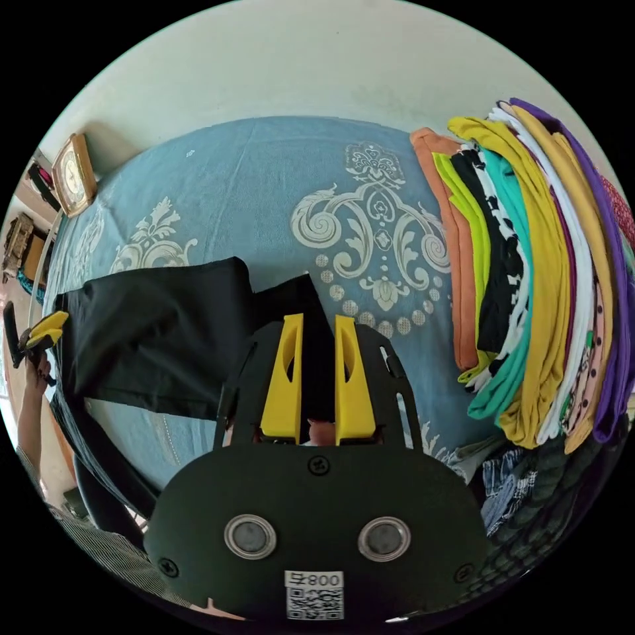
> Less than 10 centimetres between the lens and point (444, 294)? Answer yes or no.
No
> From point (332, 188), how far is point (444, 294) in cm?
23.9 centimetres
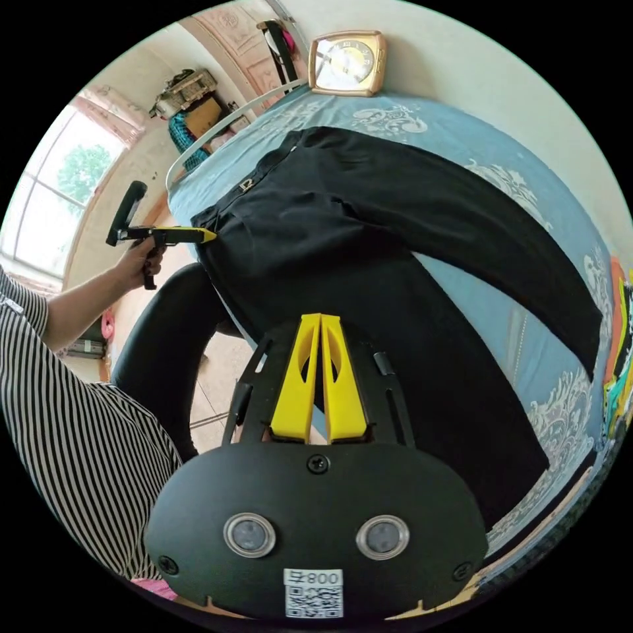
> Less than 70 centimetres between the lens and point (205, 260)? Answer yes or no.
Yes
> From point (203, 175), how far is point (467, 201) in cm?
88.5 centimetres
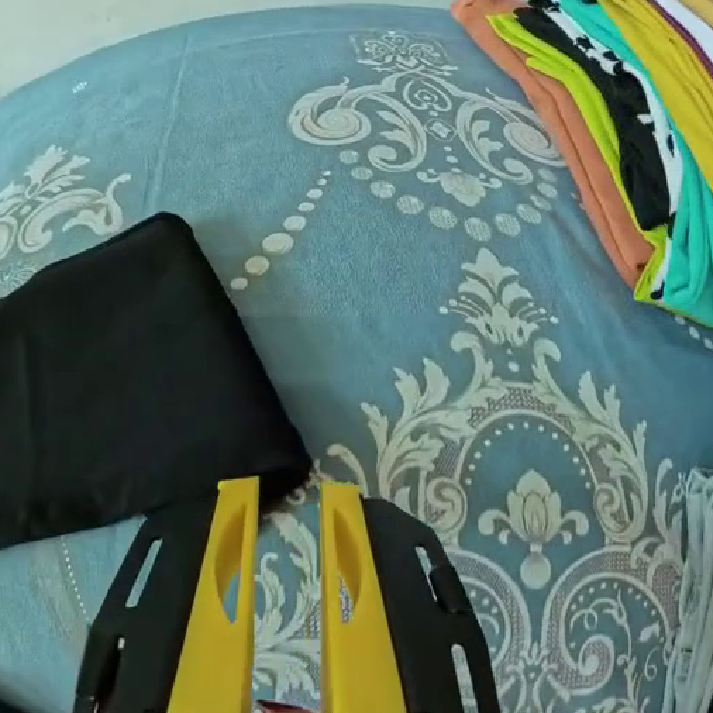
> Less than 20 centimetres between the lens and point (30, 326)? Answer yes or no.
No
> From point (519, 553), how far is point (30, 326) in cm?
38.8 centimetres
